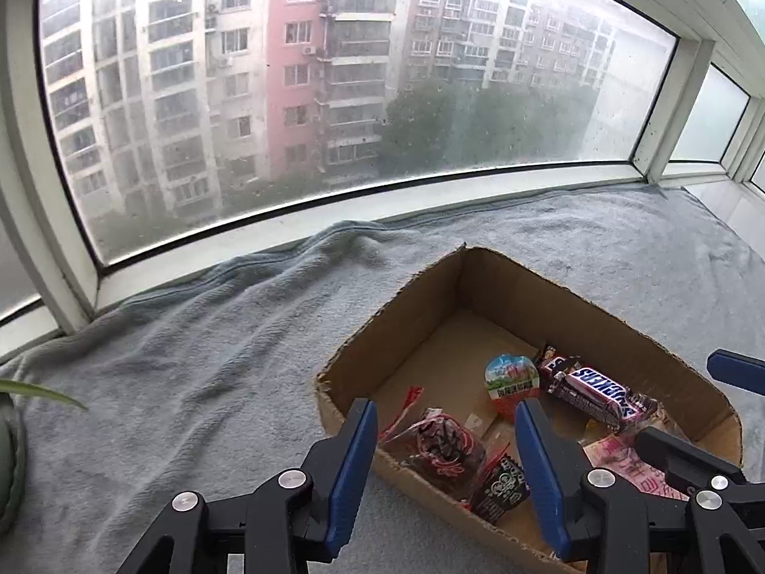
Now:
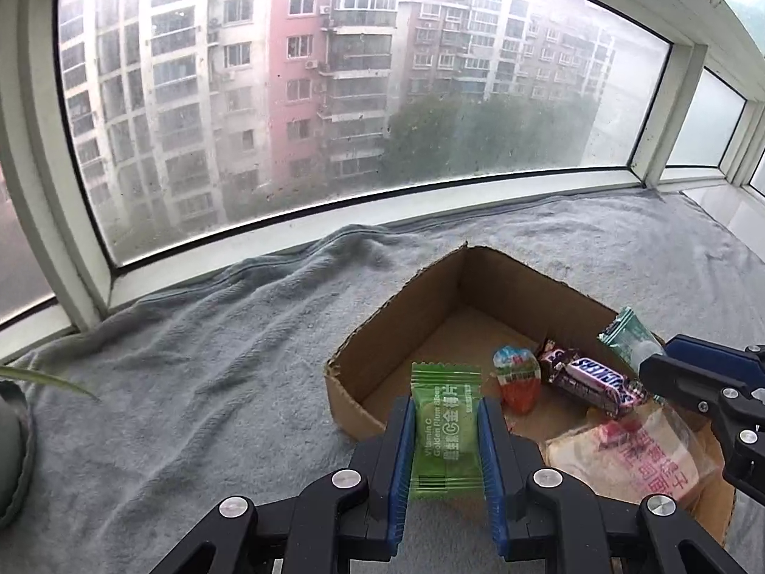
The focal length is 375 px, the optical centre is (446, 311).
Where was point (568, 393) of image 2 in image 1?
[568, 405]
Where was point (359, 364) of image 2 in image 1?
[350, 374]
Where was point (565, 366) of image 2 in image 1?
[565, 376]
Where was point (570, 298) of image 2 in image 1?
[571, 304]
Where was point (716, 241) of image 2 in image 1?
[718, 239]
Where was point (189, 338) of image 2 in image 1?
[176, 342]
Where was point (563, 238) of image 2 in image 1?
[564, 235]
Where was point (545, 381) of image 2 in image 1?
[544, 391]
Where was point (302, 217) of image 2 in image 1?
[296, 212]
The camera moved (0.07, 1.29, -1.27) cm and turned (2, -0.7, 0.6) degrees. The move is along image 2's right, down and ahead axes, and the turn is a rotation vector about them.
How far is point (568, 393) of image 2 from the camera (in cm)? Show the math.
Same point in image 1: (568, 405)
Lens distortion: small
Without the rotation = (568, 405) rotated by (-2, 0.7, -0.6) degrees = (575, 418)
Parallax in y = 418 − 393 = 25 px
Pixels from centre = 418 − 311 = 107 px
Depth = (focal length × move down − pixels from centre × move ahead) / parallax = (375 × 1.29 − 107 × (-1.27)) / 25 = (483.75 − (-135.89)) / 25 = 619.64 / 25 = 24.8 cm
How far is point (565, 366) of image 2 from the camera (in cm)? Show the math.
Same point in image 1: (565, 376)
Lens distortion: small
Without the rotation = (565, 376) rotated by (-2, 0.7, -0.6) degrees = (572, 389)
Parallax in y = 389 − 366 = 23 px
Pixels from centre = 389 − 311 = 78 px
Depth = (focal length × move down − pixels from centre × move ahead) / parallax = (375 × 1.29 − 78 × (-1.27)) / 23 = (483.75 − (-99.06)) / 23 = 582.81 / 23 = 25.3 cm
